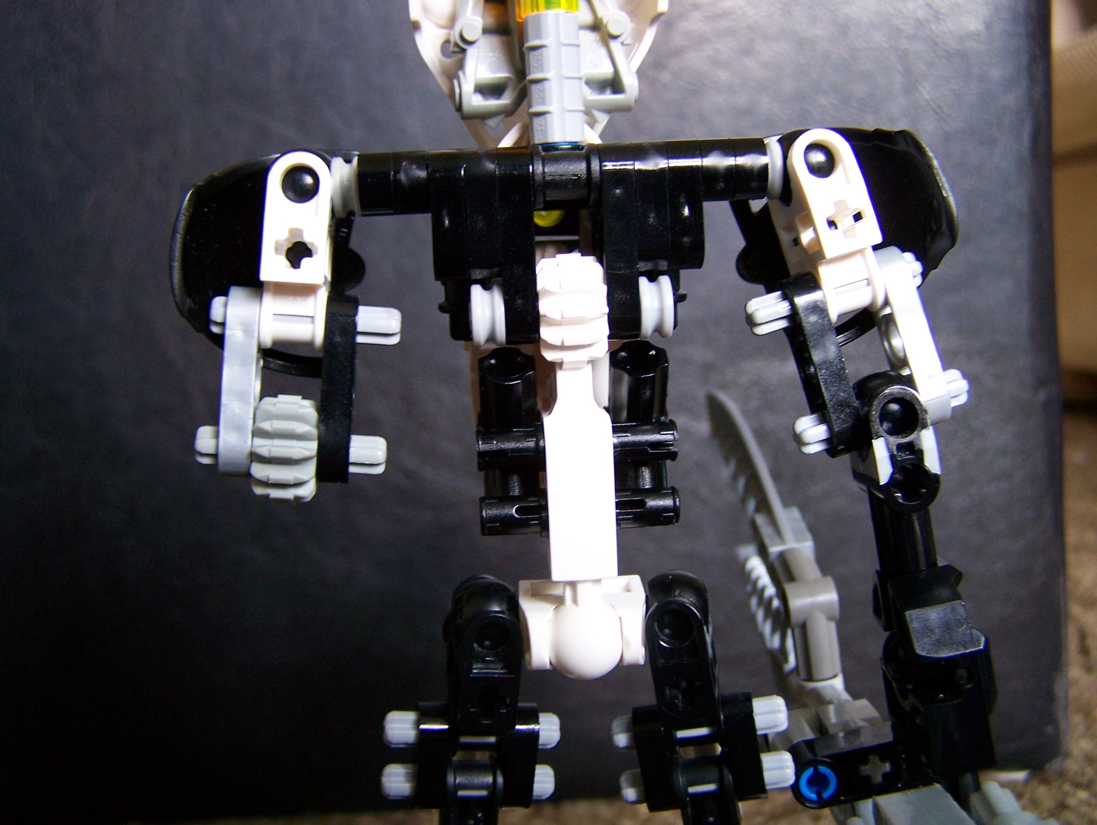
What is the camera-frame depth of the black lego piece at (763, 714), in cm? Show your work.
Opposite edges: (611, 736), (787, 712)
Physical span parallel to the image plane ≈ 2.4 cm
Span in pixels = √((787 - 611)² + (736 - 712)²) = 178 px
Focal length ≈ 1200 px
Distance from the camera = focal length · physical span / span in pixels = 1200 · 2.4 / 178 = 16.2 cm
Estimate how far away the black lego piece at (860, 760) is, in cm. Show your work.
Opposite edges: (799, 801), (928, 773)
Physical span parallel to the image plane ≈ 1.9 cm
Span in pixels = √((928 - 799)² + (801 - 773)²) = 132 px
Distance from the camera = focal length · physical span / span in pixels = 1200 · 1.9 / 132 = 17.3 cm
